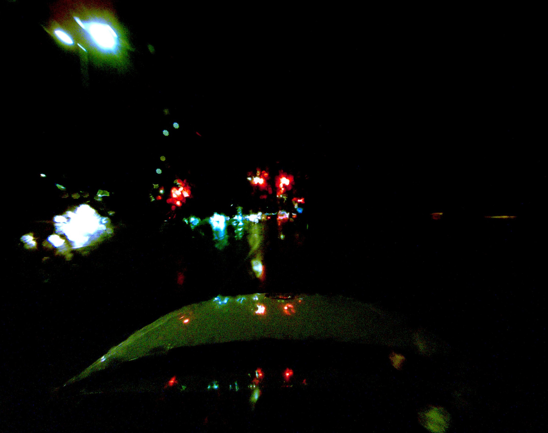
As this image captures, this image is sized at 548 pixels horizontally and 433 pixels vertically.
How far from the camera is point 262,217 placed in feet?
132

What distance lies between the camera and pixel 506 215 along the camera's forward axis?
282 cm

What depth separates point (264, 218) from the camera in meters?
40.3

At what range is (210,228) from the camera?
21.8 meters

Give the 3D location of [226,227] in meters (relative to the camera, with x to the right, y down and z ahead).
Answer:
(-9.39, 2.21, 37.75)

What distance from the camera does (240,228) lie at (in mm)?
38206

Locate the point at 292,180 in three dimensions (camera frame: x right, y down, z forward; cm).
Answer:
(208, -475, 2851)

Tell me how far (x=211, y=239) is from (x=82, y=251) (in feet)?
19.1

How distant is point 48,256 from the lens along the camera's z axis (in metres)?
7.11

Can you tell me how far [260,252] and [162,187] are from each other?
4466cm

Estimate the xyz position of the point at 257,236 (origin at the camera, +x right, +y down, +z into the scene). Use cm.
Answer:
(-145, 147, 1452)

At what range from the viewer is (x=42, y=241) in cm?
1264

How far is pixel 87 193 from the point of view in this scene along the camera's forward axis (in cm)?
878

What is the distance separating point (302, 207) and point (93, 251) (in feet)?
76.5

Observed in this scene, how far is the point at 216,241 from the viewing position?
39.1 ft
